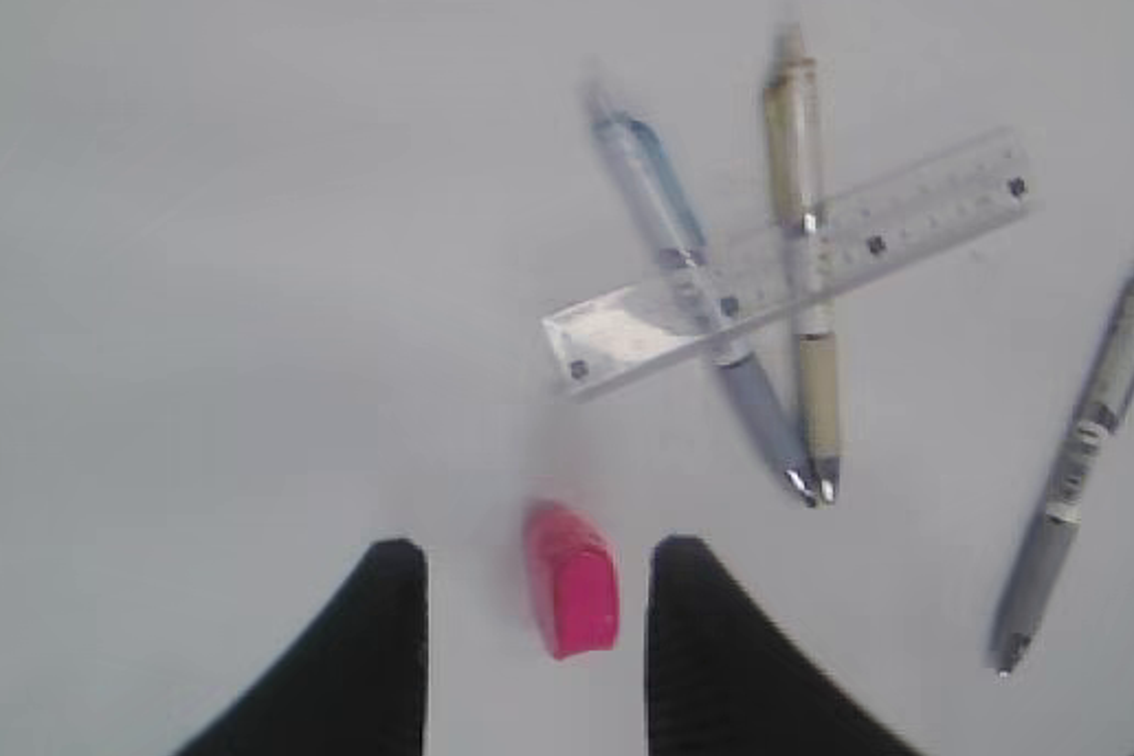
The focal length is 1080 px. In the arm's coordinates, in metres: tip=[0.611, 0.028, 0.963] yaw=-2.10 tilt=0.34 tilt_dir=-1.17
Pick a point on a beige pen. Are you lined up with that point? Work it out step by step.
Beige pen: at (790, 99)
Where the gripper would land: (389, 376)
Gap right in the picture: about 0.119 m
Gap up in the picture: about 0.082 m
Picture right, in the arm's axes = (cos(yaw), sin(yaw)) = (cos(-2.10), sin(-2.10)) = (-0.505, -0.863)
Picture up, in the arm's axes = (-sin(yaw), cos(yaw)) = (0.863, -0.505)
Move = gap right * picture right + gap up * picture up = 0.119 * (-0.505, -0.863) + 0.082 * (0.863, -0.505) = (0.011, -0.144) m
Goal = tip + move = (0.611, 0.028) + (0.011, -0.144) = (0.622, -0.116) m
Length of the move = sqrt(0.011^2 + (-0.144)^2) = 0.144 m
Lined up (within 0.02 m)? 0.144 >= 0.02, so no
